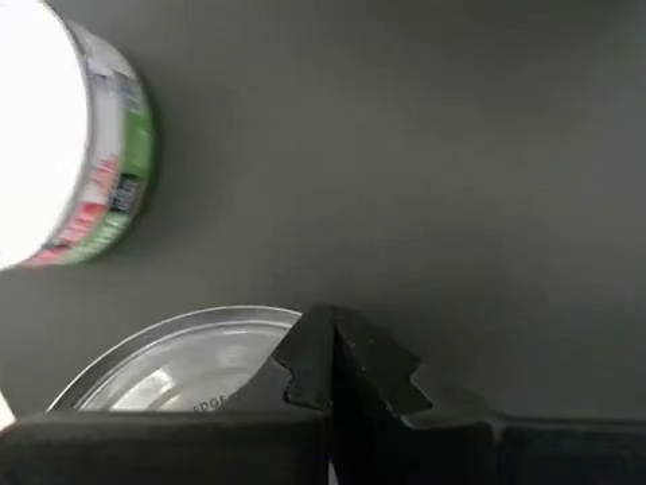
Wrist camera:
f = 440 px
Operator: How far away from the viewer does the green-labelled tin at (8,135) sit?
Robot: It's about 0.120 m away.
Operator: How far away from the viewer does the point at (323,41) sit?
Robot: It's about 0.124 m away.
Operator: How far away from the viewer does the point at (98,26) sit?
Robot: It's about 0.145 m away.
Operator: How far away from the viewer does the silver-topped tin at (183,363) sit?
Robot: It's about 0.129 m away.
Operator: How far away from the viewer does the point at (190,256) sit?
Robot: It's about 0.137 m away.
